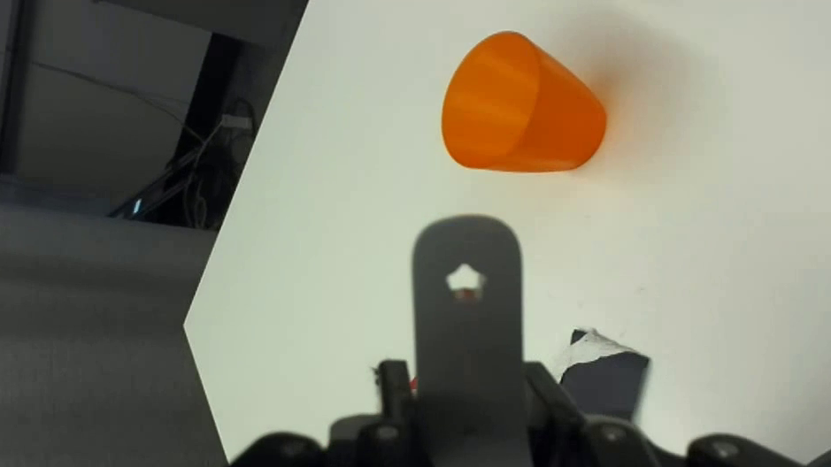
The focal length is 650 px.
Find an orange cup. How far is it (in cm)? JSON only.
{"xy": [503, 91], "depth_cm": 42.1}
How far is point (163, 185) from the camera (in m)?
3.37
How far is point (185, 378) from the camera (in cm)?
165.0
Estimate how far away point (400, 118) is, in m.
0.58
